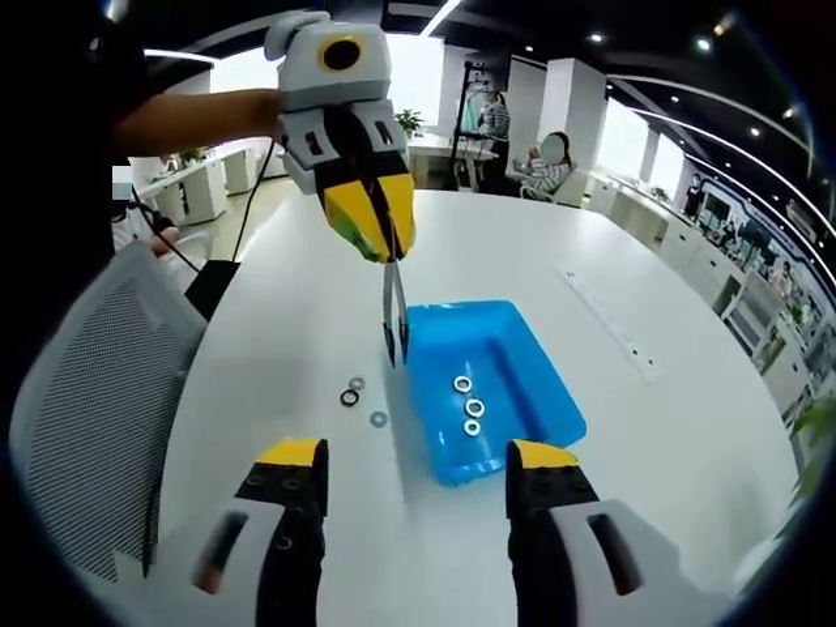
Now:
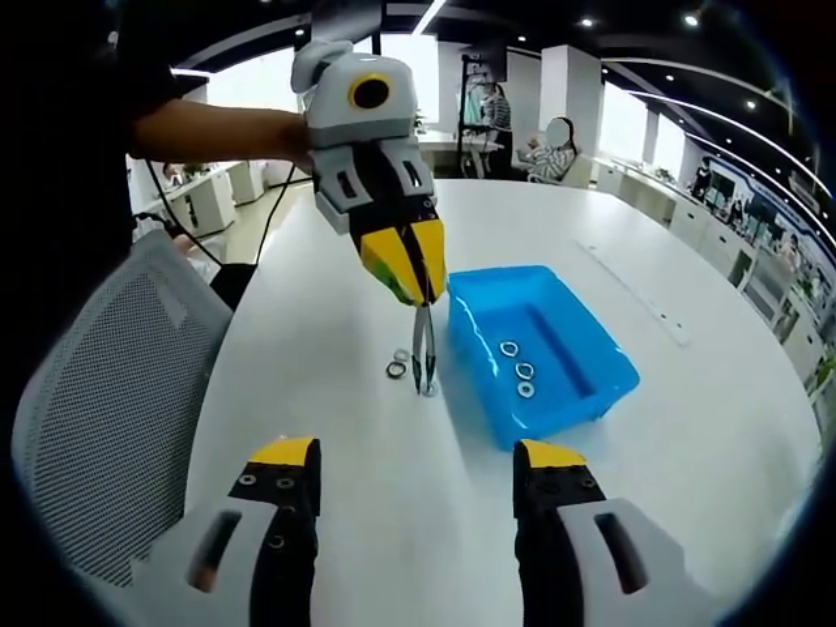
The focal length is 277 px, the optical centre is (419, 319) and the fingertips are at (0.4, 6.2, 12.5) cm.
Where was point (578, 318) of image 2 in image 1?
[535, 359]
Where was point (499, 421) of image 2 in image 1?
[438, 460]
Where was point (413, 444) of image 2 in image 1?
[359, 473]
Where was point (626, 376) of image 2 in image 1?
[574, 425]
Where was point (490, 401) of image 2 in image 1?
[435, 437]
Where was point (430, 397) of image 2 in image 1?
[379, 428]
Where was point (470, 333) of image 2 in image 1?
[427, 366]
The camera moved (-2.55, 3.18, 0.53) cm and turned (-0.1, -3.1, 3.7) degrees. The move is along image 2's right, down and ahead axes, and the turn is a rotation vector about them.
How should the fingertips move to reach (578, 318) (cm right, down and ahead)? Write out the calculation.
In image 1: (535, 359)
Lens distortion: too large to triangulate
Depth by eye ≈ 23.5 cm
Right of the camera ≈ 15.3 cm
Down from the camera ≈ -0.1 cm
From the fingertips = (right, down, depth) − fingertips = (15.3, -0.1, 23.5) − (0.4, 6.2, 12.5) = (14.9, -6.3, 11.0) cm
Is that point where the fingertips would close? no
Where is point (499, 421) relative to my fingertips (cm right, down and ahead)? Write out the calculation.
In image 1: (438, 460)
Lens distortion: too large to triangulate
Depth by eye ≈ 18.0 cm
Right of the camera ≈ 5.7 cm
Down from the camera ≈ 7.2 cm
From the fingertips = (right, down, depth) − fingertips = (5.7, 7.2, 18.0) − (0.4, 6.2, 12.5) = (5.3, 1.0, 5.5) cm
Is that point where the fingertips would close? no
